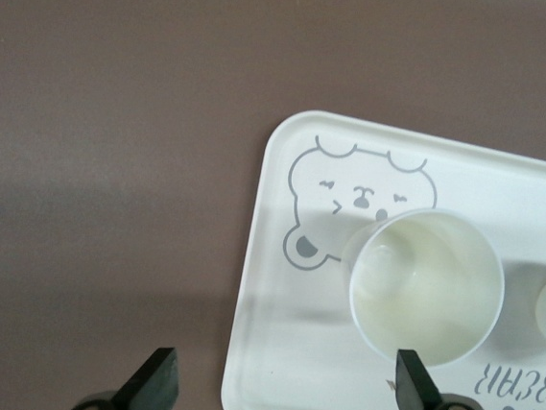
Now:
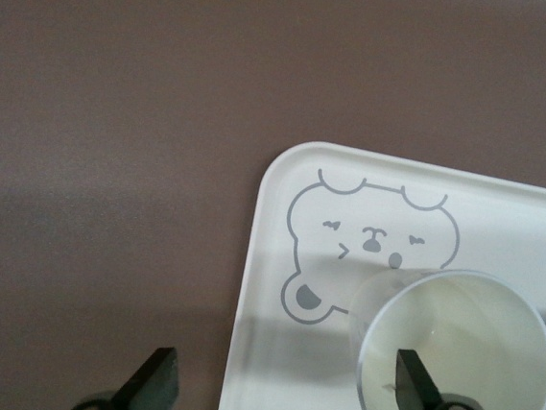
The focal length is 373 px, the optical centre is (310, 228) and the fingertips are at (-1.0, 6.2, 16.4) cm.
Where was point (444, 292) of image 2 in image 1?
[422, 237]
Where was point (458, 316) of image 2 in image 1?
[434, 261]
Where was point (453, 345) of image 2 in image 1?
[429, 285]
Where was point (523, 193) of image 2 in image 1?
[493, 158]
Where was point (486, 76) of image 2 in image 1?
[464, 55]
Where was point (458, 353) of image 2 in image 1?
[433, 291]
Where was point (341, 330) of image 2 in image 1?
[335, 275]
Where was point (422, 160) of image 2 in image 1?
[406, 128]
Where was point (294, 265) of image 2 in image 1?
[294, 219]
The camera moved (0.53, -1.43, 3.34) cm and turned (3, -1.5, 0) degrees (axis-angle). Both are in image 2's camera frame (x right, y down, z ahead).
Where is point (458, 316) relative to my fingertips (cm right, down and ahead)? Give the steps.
Match in image 1: (434, 261)
Lens distortion: small
Without the rotation = (434, 261) rotated by (-3, 1.5, 0) degrees = (446, 281)
Disparity in y = 281 - 316 = -35 px
Pixels from centre = 281 - 228 = 53 px
Depth = (focal length · move down - pixels from centre · move ahead) / disparity = (373 · (-1.43) - 53 · 3.34) / (-35) = (-533.39 - 177.02) / (-35) = -710.41 / (-35) = 20.3 cm
Right of the camera = (x - centre x) · depth / focal length = (458 - 310) · 20.3 / 373 = 8.1 cm
Down from the camera = (y - centre y) · depth / focal length = (316 - 228) · 20.3 / 373 = 4.8 cm
From the fingertips = (right, down, depth) - fingertips = (8.1, 4.8, 20.3) - (-1.0, 6.2, 16.4) = (9.1, -1.4, 3.9) cm
Between the fingers? no
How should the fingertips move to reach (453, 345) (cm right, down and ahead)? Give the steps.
Match in image 1: (429, 285)
Lens distortion: small
Without the rotation = (429, 285) rotated by (-3, 1.5, 0) degrees = (441, 306)
Disparity in y = 306 - 345 = -39 px
Pixels from centre = 306 - 228 = 78 px
Depth = (focal length · move down - pixels from centre · move ahead) / disparity = (373 · (-1.43) - 78 · 3.34) / (-39) = (-533.39 - 260.52) / (-39) = -793.91 / (-39) = 20.4 cm
Right of the camera = (x - centre x) · depth / focal length = (453 - 310) · 20.4 / 373 = 7.8 cm
Down from the camera = (y - centre y) · depth / focal length = (345 - 228) · 20.4 / 373 = 6.4 cm
From the fingertips = (right, down, depth) - fingertips = (7.8, 6.4, 20.4) - (-1.0, 6.2, 16.4) = (8.8, 0.2, 4.0) cm
Between the fingers? no
